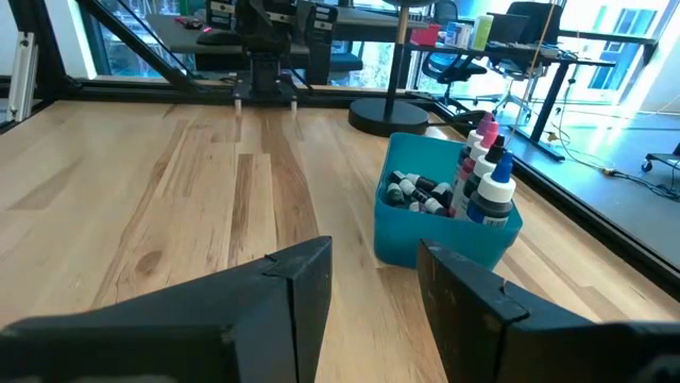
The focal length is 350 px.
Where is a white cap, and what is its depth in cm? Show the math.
Position in the image: (494, 190)
Opposite edges: (480, 185), (514, 193)
Span in pixels = √((514 - 480)² + (193 - 185)²) = 35 px
Physical span ≈ 2.7 cm
Distance = focal length · physical span / span in pixels = 350 · 2.7 / 35 = 27.0 cm
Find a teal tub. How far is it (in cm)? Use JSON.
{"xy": [423, 155], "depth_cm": 45.0}
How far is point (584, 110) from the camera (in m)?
3.78
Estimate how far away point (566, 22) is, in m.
3.46
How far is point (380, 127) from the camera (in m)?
0.60
